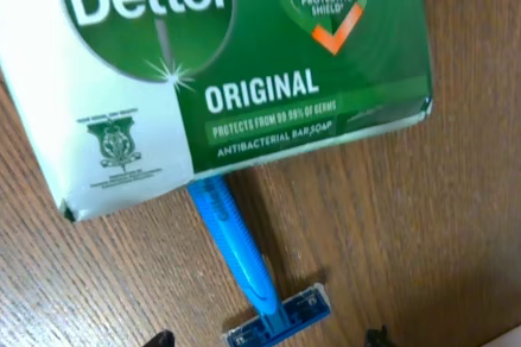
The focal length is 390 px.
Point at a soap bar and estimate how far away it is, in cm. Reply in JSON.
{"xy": [175, 90], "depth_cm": 6.7}
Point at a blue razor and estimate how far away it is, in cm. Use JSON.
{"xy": [286, 316], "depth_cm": 13.9}
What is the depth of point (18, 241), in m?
0.107
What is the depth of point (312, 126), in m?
0.080
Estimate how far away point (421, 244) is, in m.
0.164
